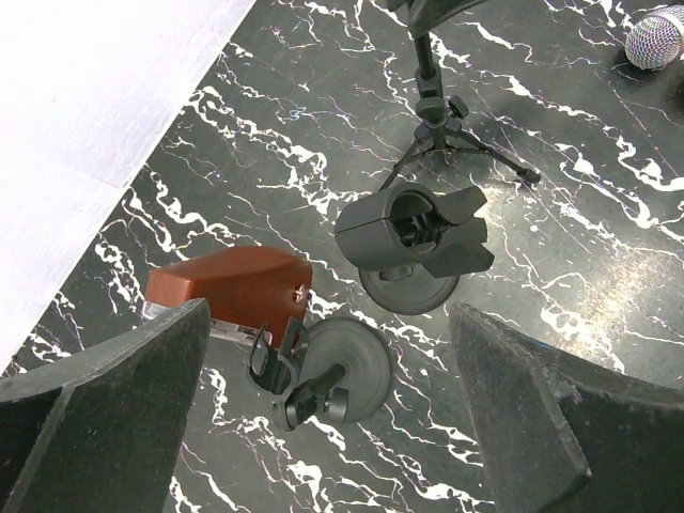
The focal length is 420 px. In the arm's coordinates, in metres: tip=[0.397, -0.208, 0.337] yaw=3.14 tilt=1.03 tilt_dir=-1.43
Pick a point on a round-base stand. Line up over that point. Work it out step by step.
Round-base stand: pixel (346, 363)
Where the gripper would land: (401, 316)
Gap right in the picture ≈ -0.059 m
Gap up in the picture ≈ -0.051 m
Picture right, in the arm's axes = (cos(yaw), sin(yaw)) = (cos(3.14), sin(3.14)) = (-1.000, 0.002)
Picture up, in the arm's axes = (-sin(yaw), cos(yaw)) = (-0.002, -1.000)
Move = gap right * picture right + gap up * picture up = -0.059 * (-1.000, 0.002) + (-0.051) * (-0.002, -1.000) = (0.059, 0.051) m
New position = tip + move = (0.397, -0.208) + (0.059, 0.051) = (0.456, -0.157) m
Length of the move = sqrt(0.059^2 + 0.051^2) = 0.078 m
Lined up before the move (within 0.02 m)? 0.078 >= 0.02, so no
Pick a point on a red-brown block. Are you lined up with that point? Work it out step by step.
Red-brown block: pixel (230, 286)
Where the gripper would land: (401, 316)
Gap right in the picture ≈ -0.126 m
Gap up in the picture ≈ 0.022 m
Picture right, in the arm's axes = (cos(yaw), sin(yaw)) = (cos(3.14), sin(3.14)) = (-1.000, 0.002)
Picture up, in the arm's axes = (-sin(yaw), cos(yaw)) = (-0.002, -1.000)
Move = gap right * picture right + gap up * picture up = -0.126 * (-1.000, 0.002) + 0.022 * (-0.002, -1.000) = (0.126, -0.022) m
New position = tip + move = (0.397, -0.208) + (0.126, -0.022) = (0.523, -0.230) m
Length of the move = sqrt(0.126^2 + (-0.022)^2) = 0.128 m
Lined up (within 0.02 m)? 0.128 >= 0.02, so no
